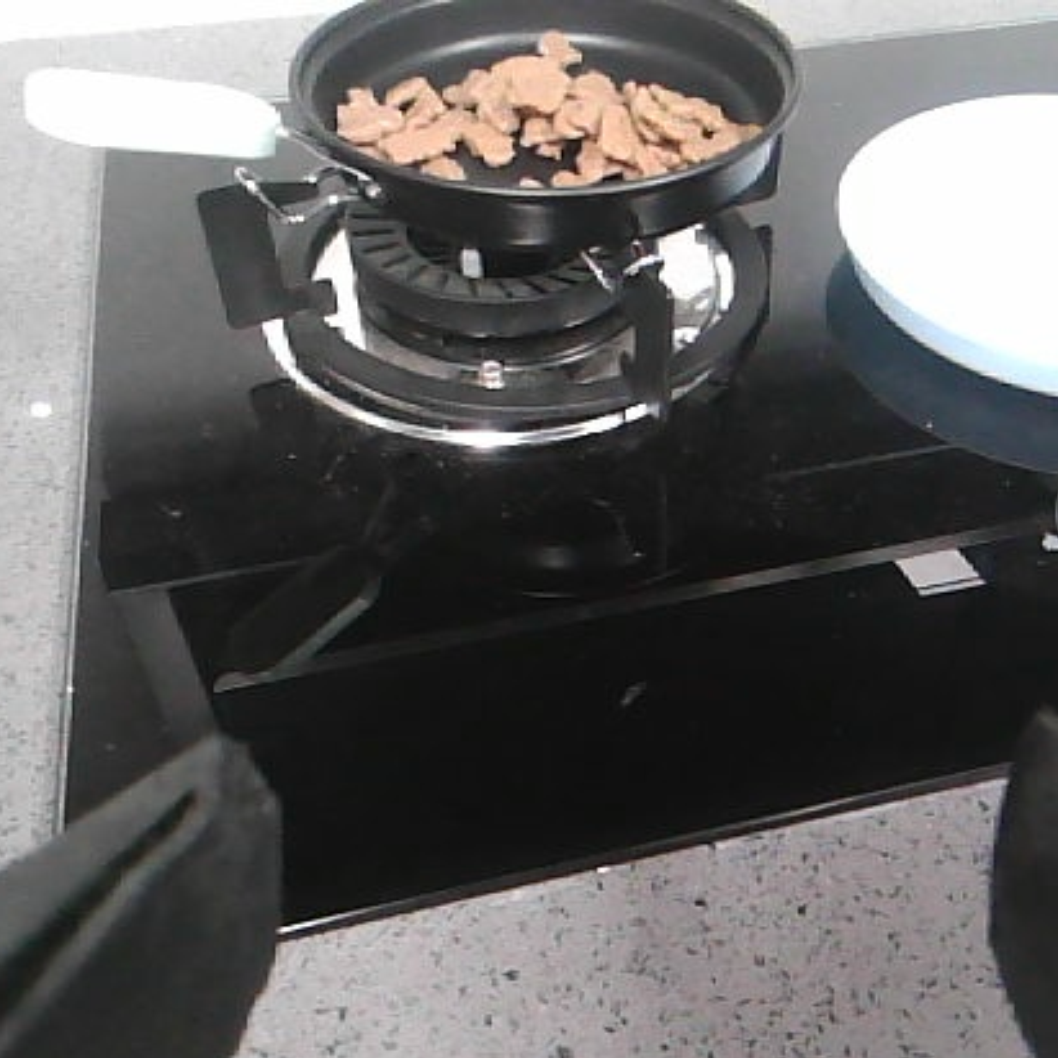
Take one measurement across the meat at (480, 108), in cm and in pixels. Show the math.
True size ≈ 13.2 cm
Edges: (335, 108), (724, 108)
Size in pixels = 724 - 335 = 389 px
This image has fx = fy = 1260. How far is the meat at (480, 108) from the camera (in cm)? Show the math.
Depth = focal length * true size / size in pixels = 1260 * 13.2 / 389 = 42.8 cm
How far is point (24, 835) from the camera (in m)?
0.315
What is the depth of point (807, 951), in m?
0.298
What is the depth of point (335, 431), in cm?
41.9
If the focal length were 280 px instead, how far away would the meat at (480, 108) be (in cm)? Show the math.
Depth = focal length * true size / size in pixels = 280 * 13.2 / 389 = 9.5 cm
